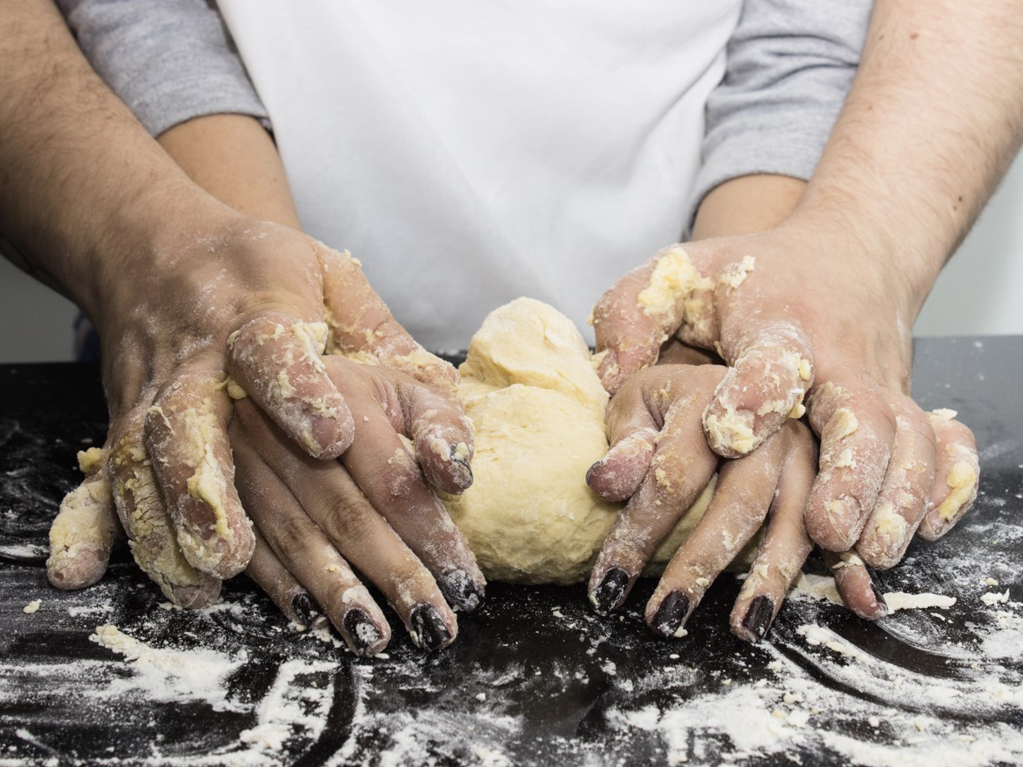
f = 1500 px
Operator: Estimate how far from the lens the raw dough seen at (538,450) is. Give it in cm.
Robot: 76.5 cm
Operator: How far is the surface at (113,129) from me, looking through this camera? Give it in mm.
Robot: 895 mm
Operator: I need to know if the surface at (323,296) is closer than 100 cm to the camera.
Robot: yes
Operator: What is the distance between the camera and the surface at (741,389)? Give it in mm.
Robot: 728 mm
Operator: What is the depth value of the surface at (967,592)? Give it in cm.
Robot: 75.4 cm
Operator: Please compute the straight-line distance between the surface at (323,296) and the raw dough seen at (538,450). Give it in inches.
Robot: 5.7 in
